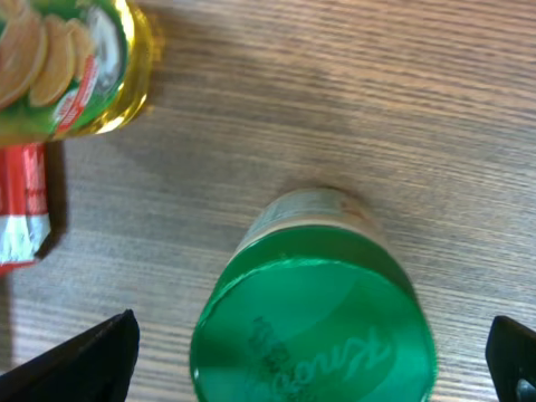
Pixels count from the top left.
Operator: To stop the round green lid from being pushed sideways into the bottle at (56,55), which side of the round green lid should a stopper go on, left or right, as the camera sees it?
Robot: Left.
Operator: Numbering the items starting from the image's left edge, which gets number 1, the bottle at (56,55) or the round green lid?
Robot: The bottle.
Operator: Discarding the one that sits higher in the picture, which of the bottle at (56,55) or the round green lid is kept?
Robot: The round green lid.
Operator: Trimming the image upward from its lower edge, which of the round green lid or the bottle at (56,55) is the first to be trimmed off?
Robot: The round green lid.
